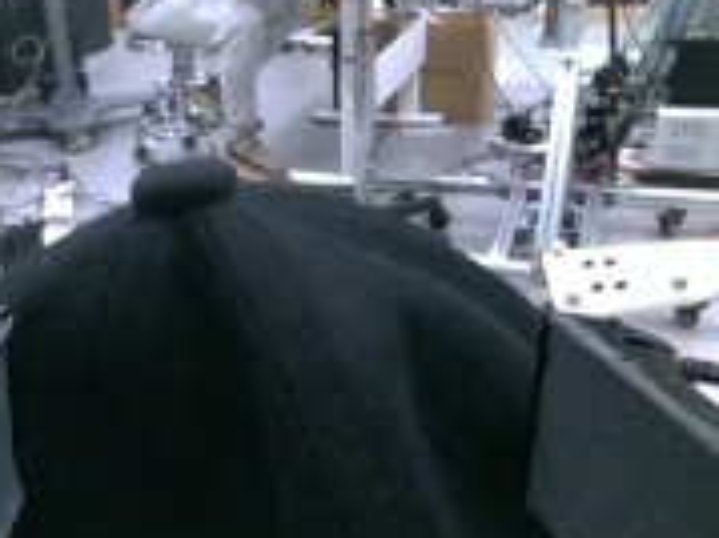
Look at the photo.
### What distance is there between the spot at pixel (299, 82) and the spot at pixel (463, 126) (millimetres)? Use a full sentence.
The distance separating the spot at pixel (299, 82) and the spot at pixel (463, 126) is roughly 950 mm.

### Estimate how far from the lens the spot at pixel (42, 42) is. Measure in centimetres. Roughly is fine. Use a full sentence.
Relative to the camera, the spot at pixel (42, 42) sits at a depth of 382 cm.

